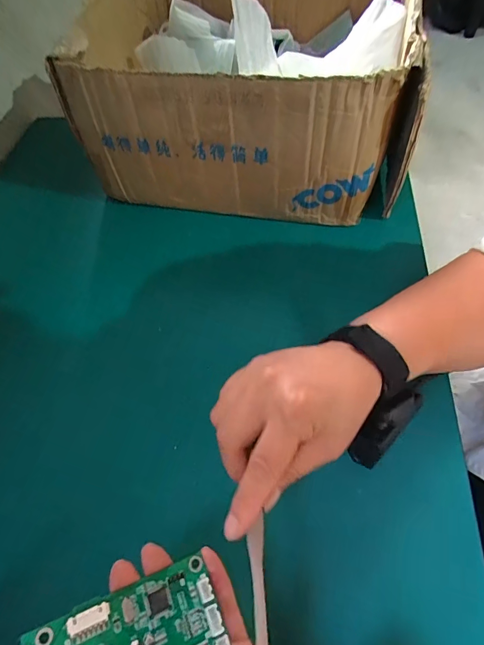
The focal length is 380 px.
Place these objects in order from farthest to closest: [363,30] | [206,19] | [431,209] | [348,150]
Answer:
[431,209] > [206,19] > [363,30] > [348,150]

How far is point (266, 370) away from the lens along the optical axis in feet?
0.792

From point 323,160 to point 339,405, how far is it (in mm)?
255

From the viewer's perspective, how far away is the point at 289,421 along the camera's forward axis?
8.69 inches

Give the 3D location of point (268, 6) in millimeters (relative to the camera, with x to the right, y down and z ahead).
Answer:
(37, -450, 525)

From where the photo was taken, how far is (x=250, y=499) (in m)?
0.217

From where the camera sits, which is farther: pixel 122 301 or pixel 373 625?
pixel 122 301

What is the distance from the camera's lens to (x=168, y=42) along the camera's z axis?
486 mm

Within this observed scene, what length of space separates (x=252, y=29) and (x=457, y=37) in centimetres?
252.2

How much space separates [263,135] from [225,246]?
0.129 meters

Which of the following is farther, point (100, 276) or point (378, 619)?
point (100, 276)

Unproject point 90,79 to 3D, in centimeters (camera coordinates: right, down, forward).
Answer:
(-14.7, -23.7, 35.9)

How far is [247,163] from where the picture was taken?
39.4 centimetres

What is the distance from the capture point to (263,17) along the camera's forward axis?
0.916ft

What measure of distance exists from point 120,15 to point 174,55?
8.6 cm

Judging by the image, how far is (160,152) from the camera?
16.09 inches

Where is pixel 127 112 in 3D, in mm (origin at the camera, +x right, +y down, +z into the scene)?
(-117, -214, 376)

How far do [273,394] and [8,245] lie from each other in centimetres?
42.5

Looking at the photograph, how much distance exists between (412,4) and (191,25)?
279mm

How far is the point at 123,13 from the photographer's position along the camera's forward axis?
0.491 m

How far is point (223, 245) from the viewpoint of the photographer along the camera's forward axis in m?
0.444

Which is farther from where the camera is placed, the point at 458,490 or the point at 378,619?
the point at 458,490

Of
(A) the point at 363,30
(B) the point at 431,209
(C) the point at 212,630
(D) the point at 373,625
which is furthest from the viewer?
(B) the point at 431,209
